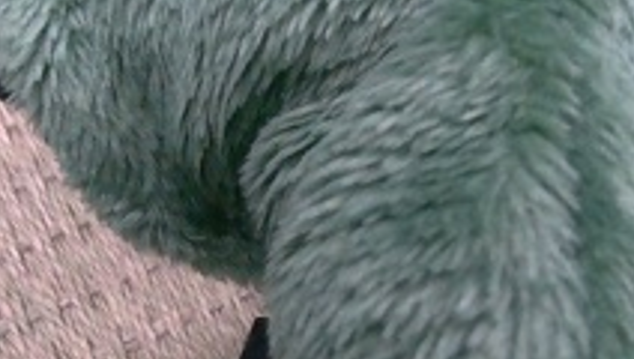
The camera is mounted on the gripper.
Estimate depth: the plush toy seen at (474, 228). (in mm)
61 millimetres.
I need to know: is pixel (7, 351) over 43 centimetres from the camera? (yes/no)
No.
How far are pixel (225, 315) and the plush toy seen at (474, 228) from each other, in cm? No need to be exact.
18 centimetres.
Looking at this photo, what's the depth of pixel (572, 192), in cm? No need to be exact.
6 centimetres.
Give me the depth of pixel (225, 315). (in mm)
228 millimetres.
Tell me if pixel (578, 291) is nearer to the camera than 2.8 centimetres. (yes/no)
No.
